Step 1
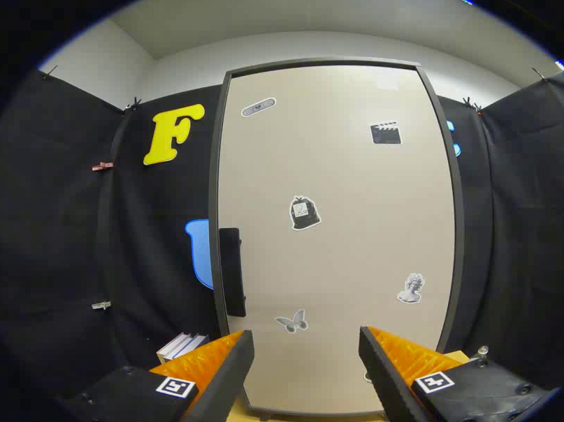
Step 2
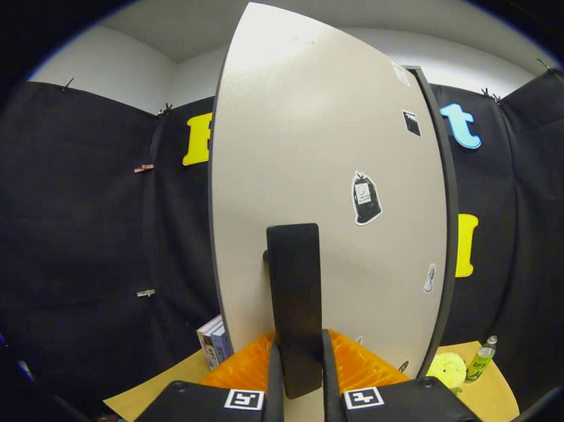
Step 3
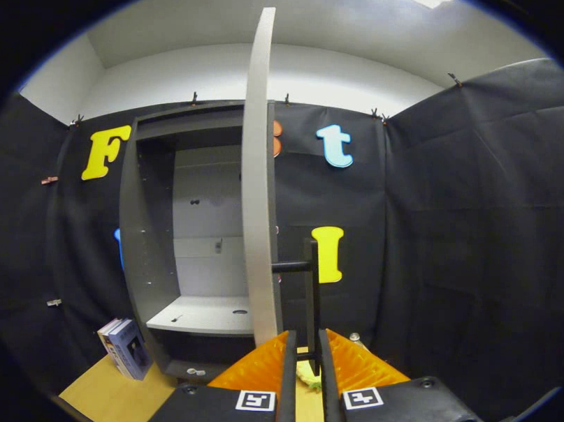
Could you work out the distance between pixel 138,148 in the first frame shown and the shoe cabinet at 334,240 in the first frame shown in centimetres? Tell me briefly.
Around 100.6 cm, point to point.
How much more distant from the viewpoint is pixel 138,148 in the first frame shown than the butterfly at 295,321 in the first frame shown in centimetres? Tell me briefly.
Depth difference is 53.5 cm.
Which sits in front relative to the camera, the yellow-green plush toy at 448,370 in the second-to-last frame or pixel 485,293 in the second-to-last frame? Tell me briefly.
Going with the yellow-green plush toy at 448,370 in the second-to-last frame.
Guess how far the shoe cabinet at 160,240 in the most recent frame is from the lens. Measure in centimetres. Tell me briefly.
About 66.0 cm.
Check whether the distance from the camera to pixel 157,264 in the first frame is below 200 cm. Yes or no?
yes
